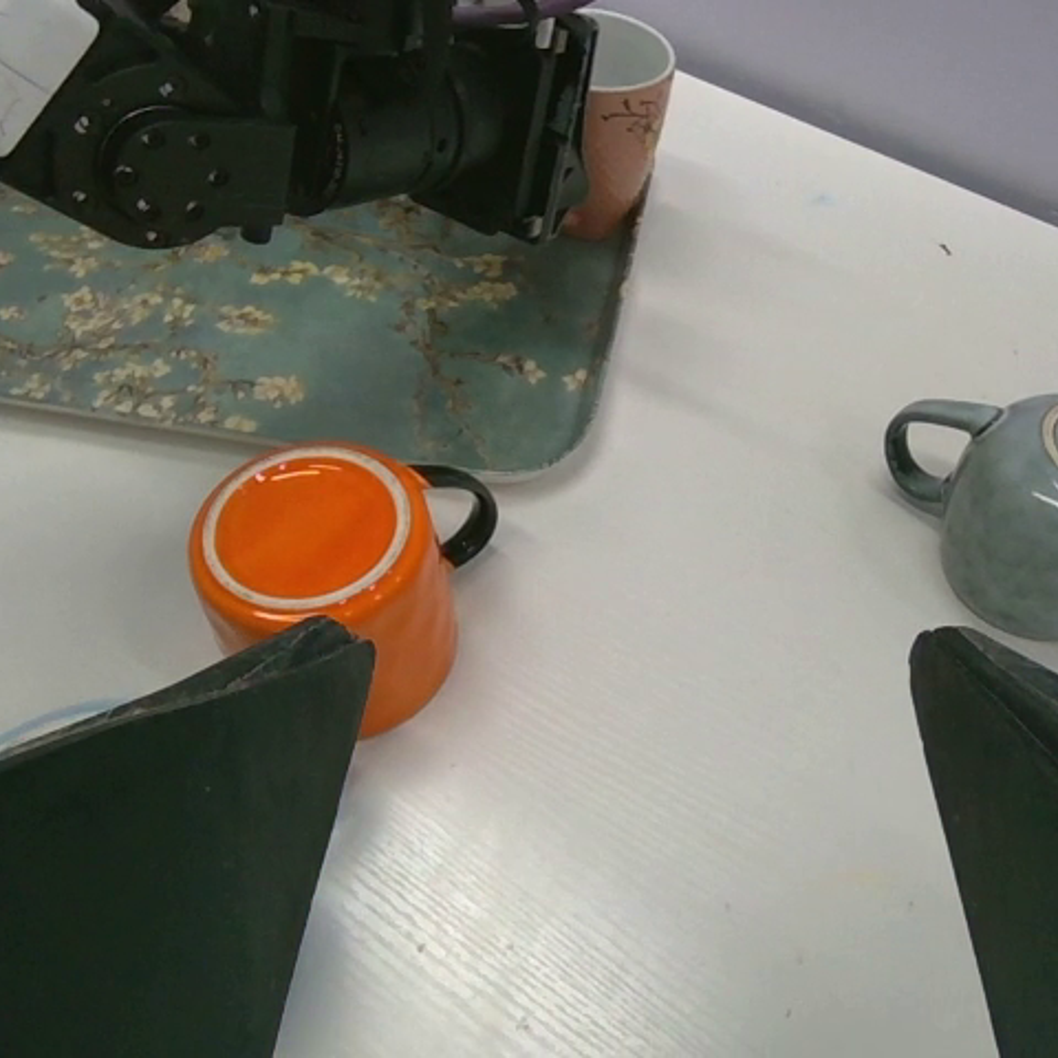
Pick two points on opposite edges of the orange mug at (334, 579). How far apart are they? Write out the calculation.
True size ~ 9.8 cm
Opposite edges: (189, 534), (455, 617)
Size in the image = sqrt((455 - 189)**2 + (617 - 534)**2) = 279 px
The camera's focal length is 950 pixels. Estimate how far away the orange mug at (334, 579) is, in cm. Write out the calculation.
Depth = focal length * true size / size in the image = 950 * 9.8 / 279 = 33.4 cm
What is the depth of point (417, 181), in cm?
37.0
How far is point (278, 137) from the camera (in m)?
0.299
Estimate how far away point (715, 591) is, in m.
0.425
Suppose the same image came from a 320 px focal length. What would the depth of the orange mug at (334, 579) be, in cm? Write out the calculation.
Depth = focal length * true size / size in the image = 320 * 9.8 / 279 = 11.2 cm
